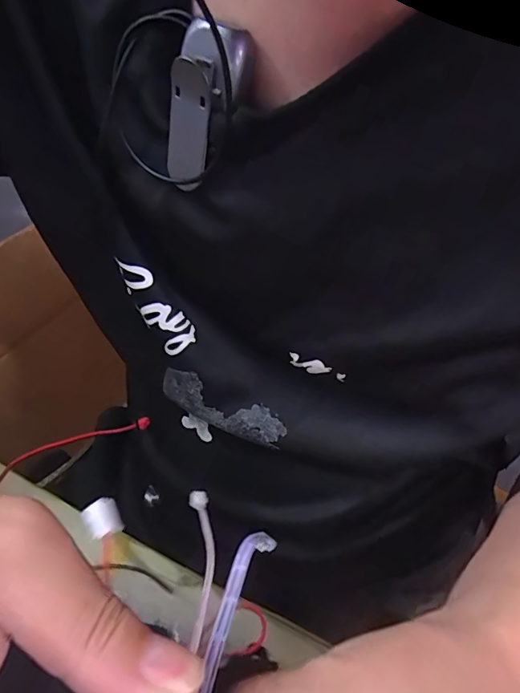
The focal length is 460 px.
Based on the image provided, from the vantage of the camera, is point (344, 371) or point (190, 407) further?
point (190, 407)

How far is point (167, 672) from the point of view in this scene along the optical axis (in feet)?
0.379

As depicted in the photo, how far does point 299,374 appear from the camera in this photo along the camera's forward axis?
0.238 m

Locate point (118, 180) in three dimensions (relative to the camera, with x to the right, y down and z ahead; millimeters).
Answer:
(-61, -72, 198)

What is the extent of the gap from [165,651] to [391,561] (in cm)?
27.9

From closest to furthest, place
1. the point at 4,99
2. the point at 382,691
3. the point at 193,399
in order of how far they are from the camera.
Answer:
the point at 382,691 < the point at 4,99 < the point at 193,399

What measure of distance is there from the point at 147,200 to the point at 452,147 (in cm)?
12.2

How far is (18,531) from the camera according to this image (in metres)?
0.113

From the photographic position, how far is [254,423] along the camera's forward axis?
0.255 m

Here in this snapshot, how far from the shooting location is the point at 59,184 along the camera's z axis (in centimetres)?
21.5

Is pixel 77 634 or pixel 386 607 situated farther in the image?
pixel 386 607

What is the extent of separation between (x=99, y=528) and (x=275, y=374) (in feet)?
0.359

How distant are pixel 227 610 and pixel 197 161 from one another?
17.4cm

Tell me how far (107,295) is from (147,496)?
162 millimetres

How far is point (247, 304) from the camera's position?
22.0 centimetres

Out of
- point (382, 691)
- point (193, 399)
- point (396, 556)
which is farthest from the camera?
point (396, 556)

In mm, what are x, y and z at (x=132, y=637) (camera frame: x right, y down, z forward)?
(-32, 74, 118)

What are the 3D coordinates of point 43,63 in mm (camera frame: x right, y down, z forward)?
(-89, -116, 189)

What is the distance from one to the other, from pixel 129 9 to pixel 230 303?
12.2cm

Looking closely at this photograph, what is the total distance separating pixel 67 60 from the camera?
0.611 ft

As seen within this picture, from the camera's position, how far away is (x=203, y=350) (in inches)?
9.55

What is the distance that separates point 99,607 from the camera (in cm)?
11.7

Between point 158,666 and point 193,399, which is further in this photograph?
point 193,399
